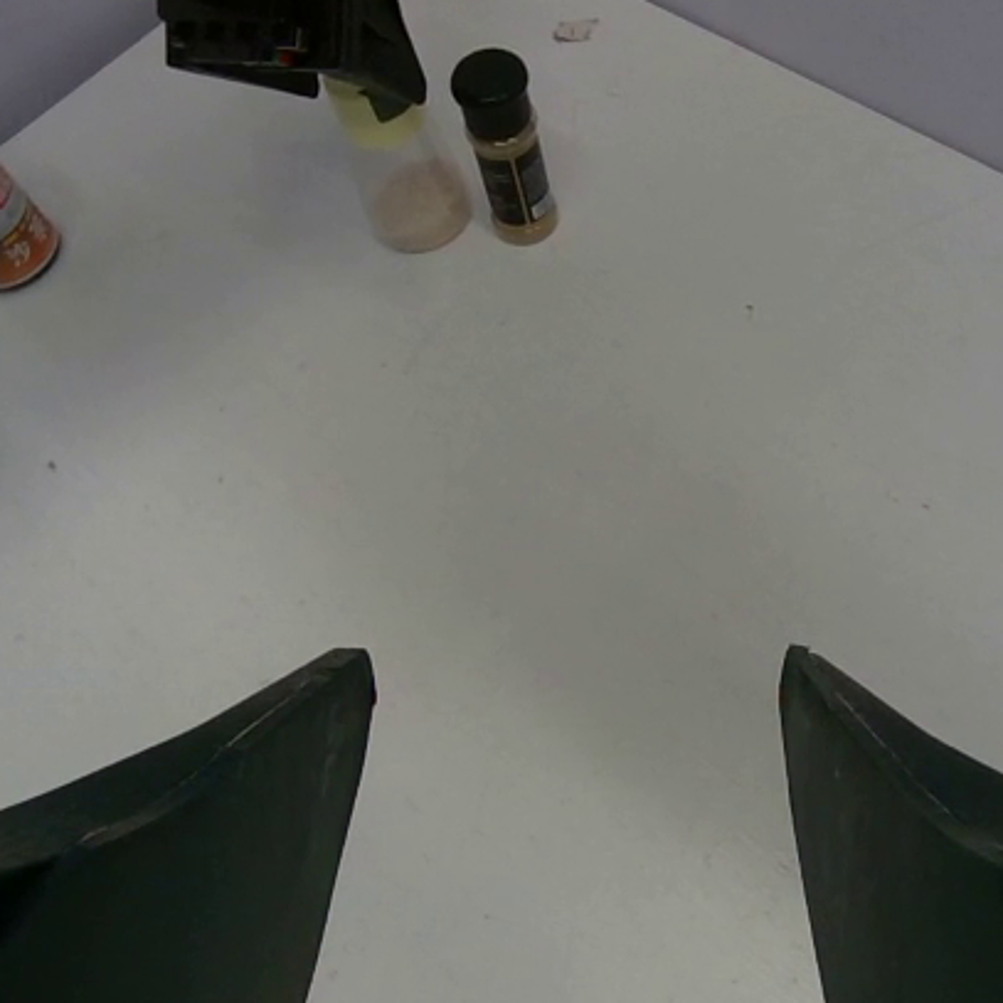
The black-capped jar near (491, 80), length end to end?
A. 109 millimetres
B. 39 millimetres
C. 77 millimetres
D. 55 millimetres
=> A
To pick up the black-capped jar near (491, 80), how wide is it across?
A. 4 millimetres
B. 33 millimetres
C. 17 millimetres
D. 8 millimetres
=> B
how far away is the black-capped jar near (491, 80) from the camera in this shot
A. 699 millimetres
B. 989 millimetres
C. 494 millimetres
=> C
